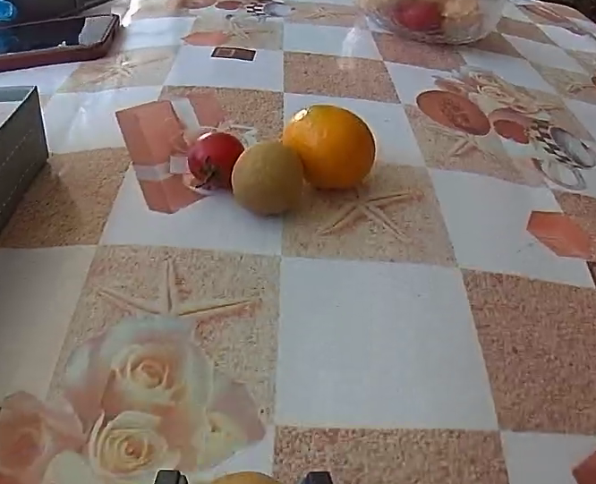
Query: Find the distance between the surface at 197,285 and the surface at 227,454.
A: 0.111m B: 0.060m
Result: B
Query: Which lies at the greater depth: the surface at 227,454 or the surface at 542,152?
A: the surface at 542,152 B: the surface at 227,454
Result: A
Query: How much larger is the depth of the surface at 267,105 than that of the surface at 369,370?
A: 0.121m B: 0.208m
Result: A
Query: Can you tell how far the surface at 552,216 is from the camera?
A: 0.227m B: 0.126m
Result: A
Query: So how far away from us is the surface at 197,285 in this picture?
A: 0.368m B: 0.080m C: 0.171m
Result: C
